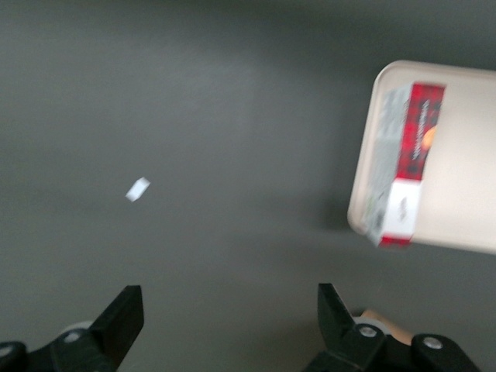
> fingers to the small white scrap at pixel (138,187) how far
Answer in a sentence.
From the end effector fingertips to the small white scrap at pixel (138,187) it is 39.8 cm.
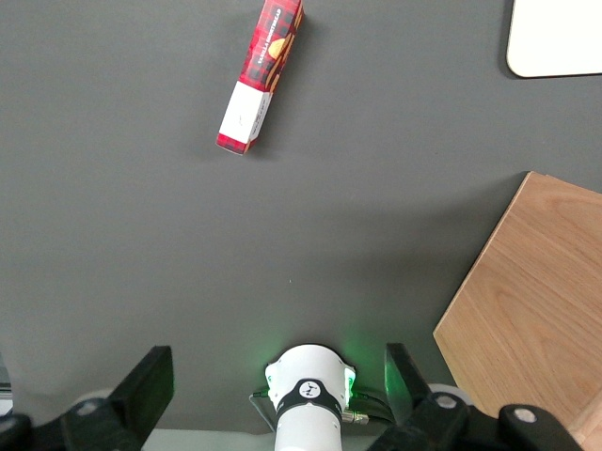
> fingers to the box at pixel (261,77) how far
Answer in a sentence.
From the end effector fingertips to the box at pixel (261,77) it is 40.4 cm.
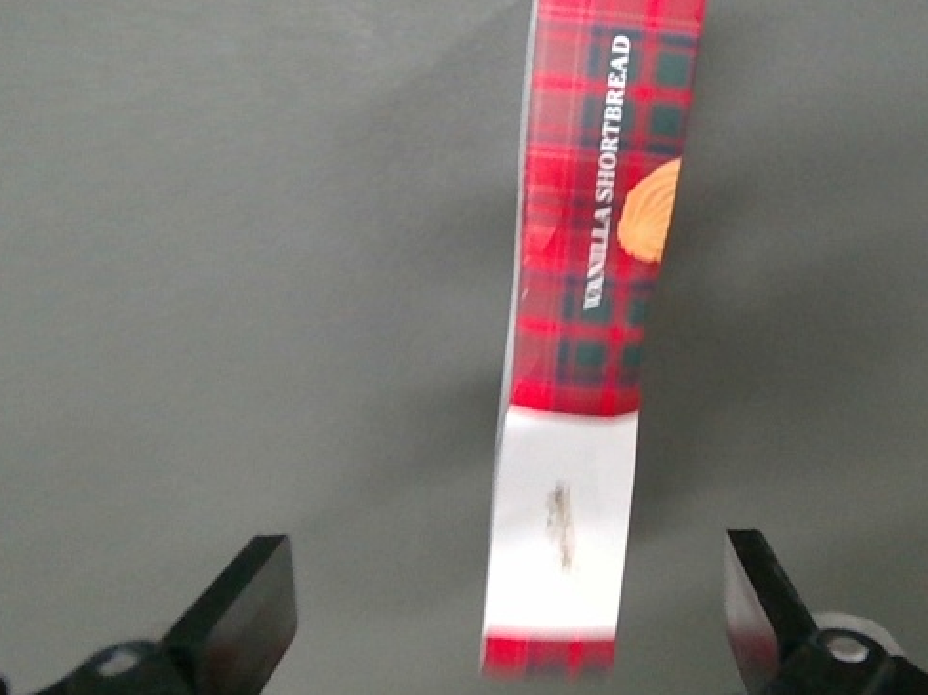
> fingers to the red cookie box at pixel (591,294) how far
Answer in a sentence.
From the end effector fingertips to the red cookie box at pixel (591,294) it is 6.5 cm.
